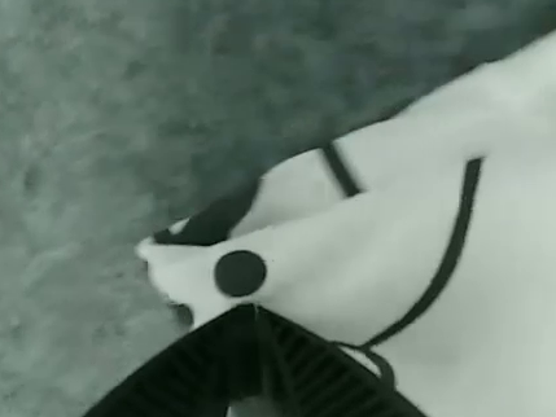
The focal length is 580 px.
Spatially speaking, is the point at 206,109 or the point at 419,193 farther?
the point at 206,109

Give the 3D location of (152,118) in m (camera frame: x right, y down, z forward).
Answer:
(-0.030, -0.022, 0.143)

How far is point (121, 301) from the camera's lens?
151 mm

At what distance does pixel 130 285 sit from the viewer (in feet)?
0.494

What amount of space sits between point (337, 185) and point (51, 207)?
7.5cm

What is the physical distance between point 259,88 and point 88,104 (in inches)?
1.65

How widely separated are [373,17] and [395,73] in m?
0.014

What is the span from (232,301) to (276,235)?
0.69 inches

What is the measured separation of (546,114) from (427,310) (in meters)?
0.046

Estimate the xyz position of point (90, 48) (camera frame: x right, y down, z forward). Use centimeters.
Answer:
(-4.5, -3.8, 14.2)

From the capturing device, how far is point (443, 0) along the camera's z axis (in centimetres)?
13.3

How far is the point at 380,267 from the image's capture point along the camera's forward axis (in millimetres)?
121

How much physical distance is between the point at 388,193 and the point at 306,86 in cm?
3.6

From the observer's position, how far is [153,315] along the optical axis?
151mm

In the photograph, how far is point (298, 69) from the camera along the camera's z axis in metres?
0.138

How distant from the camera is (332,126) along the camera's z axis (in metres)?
0.140

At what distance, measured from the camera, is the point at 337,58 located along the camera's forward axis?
0.451ft

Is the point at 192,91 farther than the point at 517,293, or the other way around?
the point at 192,91

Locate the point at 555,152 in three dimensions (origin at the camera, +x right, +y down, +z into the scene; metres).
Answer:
(0.056, -0.011, 0.117)

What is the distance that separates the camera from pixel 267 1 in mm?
137

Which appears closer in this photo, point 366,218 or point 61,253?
point 366,218
